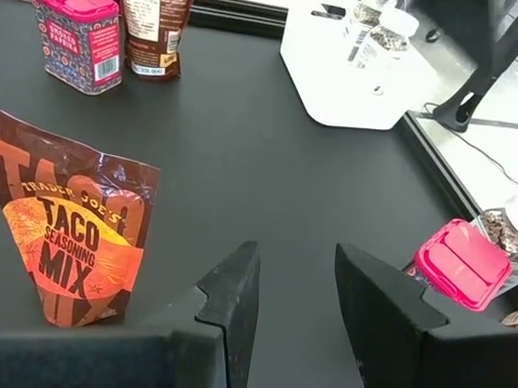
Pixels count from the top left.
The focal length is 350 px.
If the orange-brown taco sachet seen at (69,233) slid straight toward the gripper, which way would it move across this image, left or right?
Right
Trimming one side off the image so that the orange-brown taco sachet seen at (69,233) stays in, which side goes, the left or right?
Right
